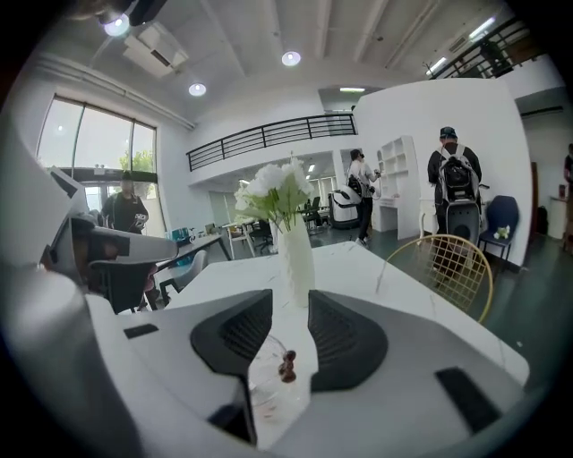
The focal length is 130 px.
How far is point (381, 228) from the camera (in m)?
2.59
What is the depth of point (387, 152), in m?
2.27
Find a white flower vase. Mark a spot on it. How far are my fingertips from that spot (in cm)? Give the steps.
Where the fingertips would meet: at (282, 290), depth ≈ 10.7 cm
White flower vase: at (295, 253), depth ≈ 26.0 cm
Ahead = object depth - fingertip depth = 26.0 - 10.7 = 15.3 cm
Right of the fingertips ≈ 1.7 cm
Down from the fingertips ≈ 0.0 cm
Distance = √(ahead² + right² + down²) = √(15.3² + 1.7² + 0.0²) = 15.4 cm
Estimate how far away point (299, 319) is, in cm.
25.0
